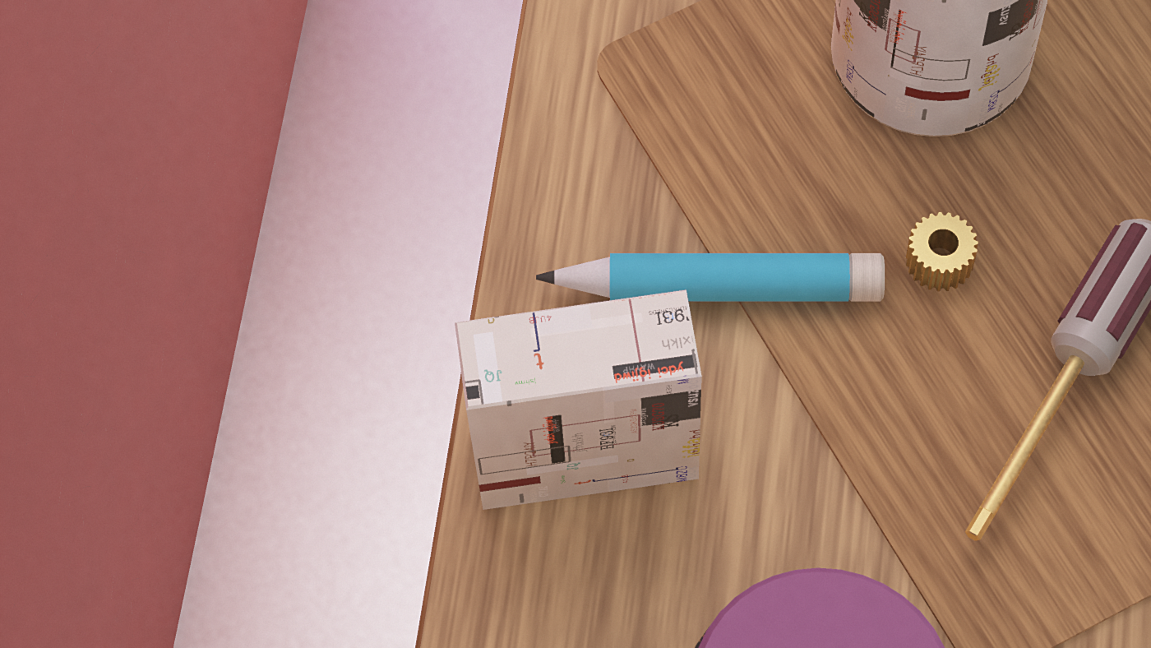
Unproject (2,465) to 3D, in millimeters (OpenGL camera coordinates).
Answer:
(-254, -63, -1171)

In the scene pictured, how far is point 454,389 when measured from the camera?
1.613 metres

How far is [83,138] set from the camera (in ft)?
4.083

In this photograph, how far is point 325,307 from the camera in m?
1.640

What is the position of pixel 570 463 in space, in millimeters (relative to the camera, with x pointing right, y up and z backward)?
(-2, -46, -881)

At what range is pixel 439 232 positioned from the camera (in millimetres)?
1661

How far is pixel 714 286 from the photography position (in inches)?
36.37

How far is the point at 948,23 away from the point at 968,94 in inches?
1.98

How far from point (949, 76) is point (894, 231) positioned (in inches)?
2.41

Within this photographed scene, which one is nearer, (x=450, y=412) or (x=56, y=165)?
(x=56, y=165)

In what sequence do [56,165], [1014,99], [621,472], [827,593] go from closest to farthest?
[827,593], [621,472], [1014,99], [56,165]

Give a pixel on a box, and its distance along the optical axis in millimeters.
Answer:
(582, 399), 835 millimeters

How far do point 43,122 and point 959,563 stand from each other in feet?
1.629

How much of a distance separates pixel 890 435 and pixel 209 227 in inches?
27.43

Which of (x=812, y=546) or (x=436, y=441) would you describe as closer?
(x=812, y=546)

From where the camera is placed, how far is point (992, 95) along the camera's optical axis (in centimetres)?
94.1

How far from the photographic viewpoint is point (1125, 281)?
90.9cm

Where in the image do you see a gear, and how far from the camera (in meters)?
(945, 238), 0.936 meters

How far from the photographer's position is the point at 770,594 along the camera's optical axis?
78.1cm
